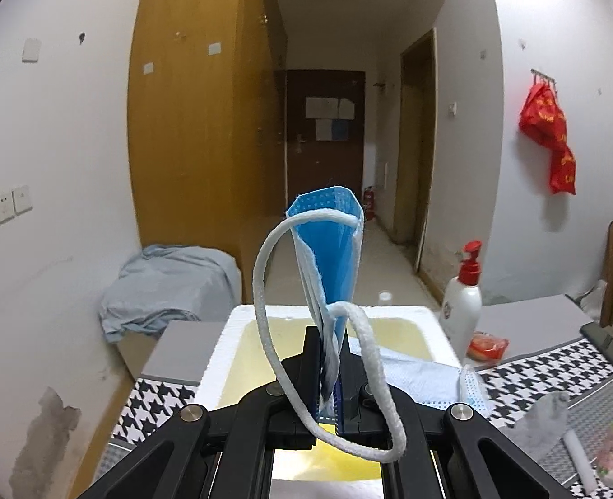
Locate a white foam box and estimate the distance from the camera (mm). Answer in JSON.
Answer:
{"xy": [232, 331], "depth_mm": 215}

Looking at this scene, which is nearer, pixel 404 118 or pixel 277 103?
pixel 404 118

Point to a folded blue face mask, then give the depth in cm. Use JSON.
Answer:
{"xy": [330, 241], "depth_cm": 8.1}

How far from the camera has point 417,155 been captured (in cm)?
251.2

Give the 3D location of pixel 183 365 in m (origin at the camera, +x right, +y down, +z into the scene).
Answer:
(-0.196, 0.179, 0.379)

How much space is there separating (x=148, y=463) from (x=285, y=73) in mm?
3899

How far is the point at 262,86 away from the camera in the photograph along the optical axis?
173.7cm

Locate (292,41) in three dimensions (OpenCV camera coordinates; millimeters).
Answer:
(-240, -2843, 3019)

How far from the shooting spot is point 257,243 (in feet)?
6.004

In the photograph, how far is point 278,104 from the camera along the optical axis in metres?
2.744

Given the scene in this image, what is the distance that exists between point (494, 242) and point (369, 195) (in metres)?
2.535

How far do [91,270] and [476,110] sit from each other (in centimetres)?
208.9

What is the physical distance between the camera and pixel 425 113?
2045 millimetres

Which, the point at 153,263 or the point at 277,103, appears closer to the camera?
the point at 153,263

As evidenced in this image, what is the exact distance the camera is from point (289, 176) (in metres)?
3.744

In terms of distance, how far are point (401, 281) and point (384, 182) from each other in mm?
1505

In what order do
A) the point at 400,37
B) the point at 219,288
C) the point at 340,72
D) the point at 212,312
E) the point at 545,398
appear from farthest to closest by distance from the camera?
the point at 340,72, the point at 400,37, the point at 219,288, the point at 212,312, the point at 545,398

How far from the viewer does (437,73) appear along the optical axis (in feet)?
5.175

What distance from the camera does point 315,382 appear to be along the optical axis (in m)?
0.078
